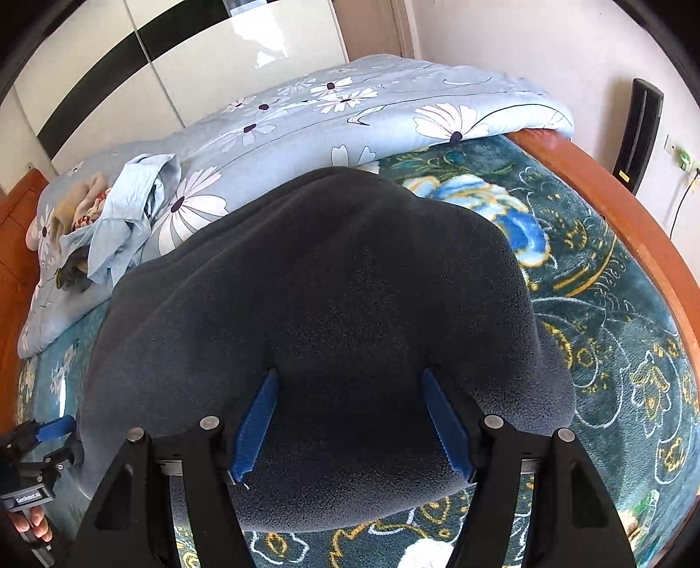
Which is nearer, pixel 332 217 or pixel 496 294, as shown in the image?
pixel 496 294

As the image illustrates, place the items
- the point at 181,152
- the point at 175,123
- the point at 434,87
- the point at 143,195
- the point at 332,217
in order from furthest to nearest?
the point at 175,123 → the point at 181,152 → the point at 434,87 → the point at 143,195 → the point at 332,217

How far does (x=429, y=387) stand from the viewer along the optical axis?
9.8 cm

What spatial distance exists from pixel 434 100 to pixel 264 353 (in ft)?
1.548

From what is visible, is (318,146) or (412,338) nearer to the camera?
(412,338)

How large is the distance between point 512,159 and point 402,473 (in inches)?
16.90

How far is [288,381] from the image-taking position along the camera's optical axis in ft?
0.373

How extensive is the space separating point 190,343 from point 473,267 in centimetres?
15.2

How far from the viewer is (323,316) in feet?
0.414

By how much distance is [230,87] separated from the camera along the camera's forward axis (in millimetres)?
1054

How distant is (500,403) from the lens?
0.302 feet

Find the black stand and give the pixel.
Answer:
(637, 131)

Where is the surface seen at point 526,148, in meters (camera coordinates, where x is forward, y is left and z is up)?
(0.334, -0.308, 0.263)

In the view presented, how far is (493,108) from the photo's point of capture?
1.051 ft

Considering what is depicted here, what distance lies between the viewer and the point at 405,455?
0.305 ft

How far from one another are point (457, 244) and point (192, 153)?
0.744m

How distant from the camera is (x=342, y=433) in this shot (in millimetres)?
100

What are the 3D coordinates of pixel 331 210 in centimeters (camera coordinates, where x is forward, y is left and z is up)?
(15.5, 1.1, 5.4)
